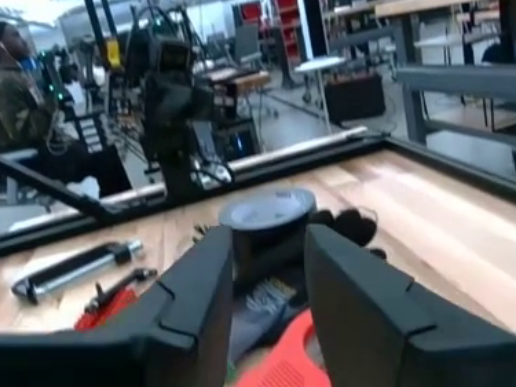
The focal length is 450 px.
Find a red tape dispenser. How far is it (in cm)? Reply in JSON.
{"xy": [106, 302], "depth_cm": 47.9}
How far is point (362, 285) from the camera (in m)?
0.07
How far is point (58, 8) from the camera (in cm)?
483.9
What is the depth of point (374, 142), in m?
0.79
